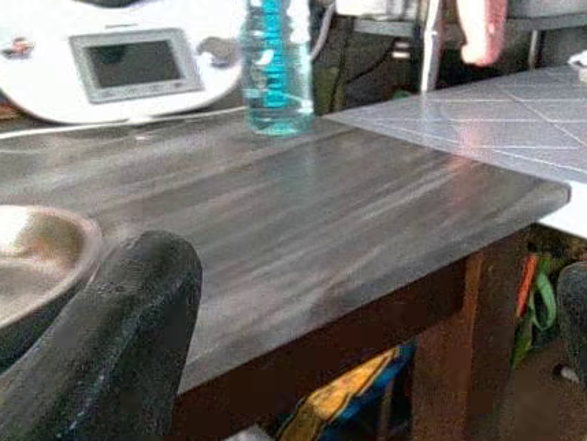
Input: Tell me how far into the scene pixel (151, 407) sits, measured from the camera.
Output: approximately 7.9 centimetres
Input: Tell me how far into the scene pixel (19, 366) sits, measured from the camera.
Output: approximately 6.6 centimetres
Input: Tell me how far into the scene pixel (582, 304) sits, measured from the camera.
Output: approximately 9.1 centimetres
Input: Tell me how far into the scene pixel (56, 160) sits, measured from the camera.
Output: approximately 53.2 centimetres
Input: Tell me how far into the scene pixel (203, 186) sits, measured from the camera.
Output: approximately 45.0 centimetres
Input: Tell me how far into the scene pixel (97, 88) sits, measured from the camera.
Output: approximately 60.1 centimetres
